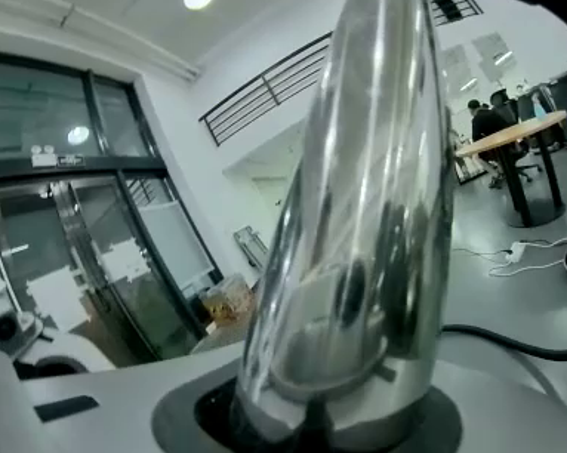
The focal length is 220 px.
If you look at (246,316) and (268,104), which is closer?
(246,316)

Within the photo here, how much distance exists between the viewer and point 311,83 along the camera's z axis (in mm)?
3930

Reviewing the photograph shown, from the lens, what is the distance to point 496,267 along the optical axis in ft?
3.732

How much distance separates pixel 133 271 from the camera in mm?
2497

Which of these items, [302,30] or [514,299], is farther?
[302,30]

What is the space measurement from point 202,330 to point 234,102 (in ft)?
14.370

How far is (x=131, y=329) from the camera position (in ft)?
7.027

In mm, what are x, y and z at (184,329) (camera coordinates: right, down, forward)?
(-1338, 1349, 2738)

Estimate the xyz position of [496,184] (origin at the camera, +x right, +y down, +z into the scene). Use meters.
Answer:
(3.076, -0.644, 2.401)

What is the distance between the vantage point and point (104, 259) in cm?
221.9

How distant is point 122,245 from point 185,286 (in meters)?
1.064

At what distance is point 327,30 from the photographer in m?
3.581

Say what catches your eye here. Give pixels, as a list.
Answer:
- upright chrome metal tube [361,203]

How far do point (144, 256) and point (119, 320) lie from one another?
0.893 m

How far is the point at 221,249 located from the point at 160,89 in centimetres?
343.4

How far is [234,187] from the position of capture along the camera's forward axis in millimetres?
4932

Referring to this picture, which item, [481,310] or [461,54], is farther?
[461,54]

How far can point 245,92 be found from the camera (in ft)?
14.347
